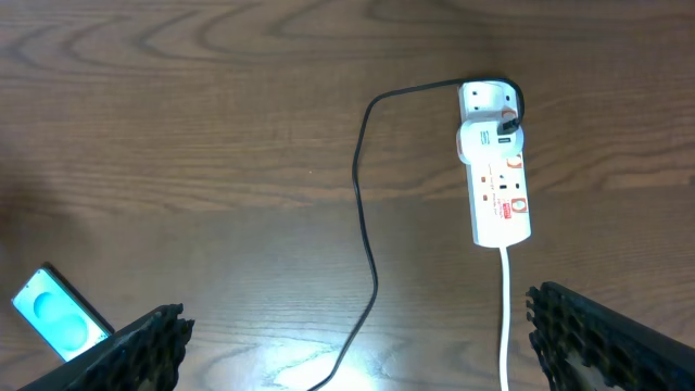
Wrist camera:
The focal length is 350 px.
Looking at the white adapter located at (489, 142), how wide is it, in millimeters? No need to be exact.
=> Around 68 millimeters.
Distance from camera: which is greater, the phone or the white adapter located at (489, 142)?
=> The phone.
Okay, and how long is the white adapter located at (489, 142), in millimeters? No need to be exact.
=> Around 202 millimeters.
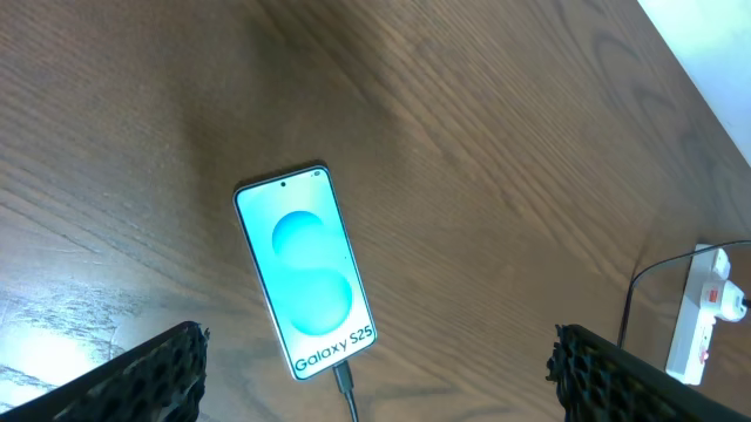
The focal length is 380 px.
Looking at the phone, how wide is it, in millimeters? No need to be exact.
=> Around 70 millimeters.
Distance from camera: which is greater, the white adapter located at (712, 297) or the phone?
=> The white adapter.
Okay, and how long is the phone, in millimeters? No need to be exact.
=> Around 144 millimeters.
